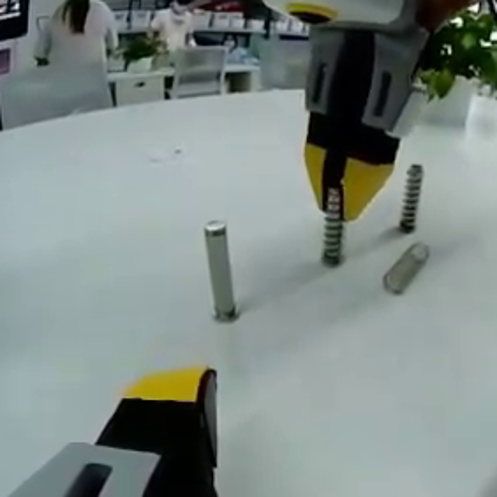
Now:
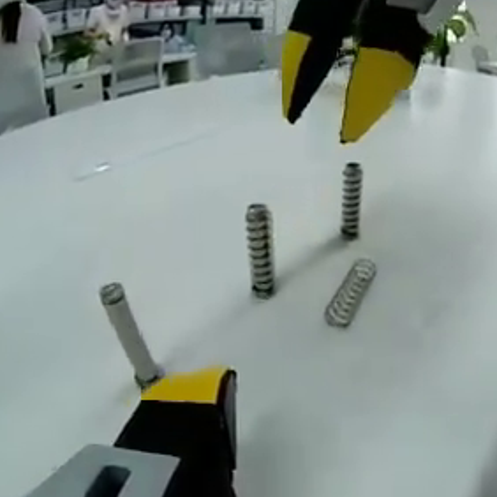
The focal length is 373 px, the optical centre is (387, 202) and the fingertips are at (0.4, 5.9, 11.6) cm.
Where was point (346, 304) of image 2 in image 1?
[401, 276]
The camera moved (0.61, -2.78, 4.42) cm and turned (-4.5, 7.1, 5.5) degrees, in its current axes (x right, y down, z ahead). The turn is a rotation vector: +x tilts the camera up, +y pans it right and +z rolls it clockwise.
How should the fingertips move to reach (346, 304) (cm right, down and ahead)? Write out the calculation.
In image 1: (401, 276)
Lens distortion: small
Without the rotation = (401, 276) rotated by (4.5, -7.1, -5.5) degrees = (360, 247)
Shift in y = 247 − 304 = -57 px
Pixels from centre = 247 − 202 = 45 px
Depth = (focal length × move down − pixels from centre × move ahead) / shift = (373 × (-2.78) − 45 × 4.42) / (-57) = (-1036.94 − 198.9) / (-57) = -1235.84 / (-57) = 21.7 cm
Right of the camera ≈ -2.5 cm
Down from the camera ≈ 6.1 cm
From the fingertips = (right, down, depth) − fingertips = (-2.5, 6.1, 21.7) − (0.4, 5.9, 11.6) = (-2.9, 0.2, 10.1) cm
If I closed now, would that point be between the fingertips? no
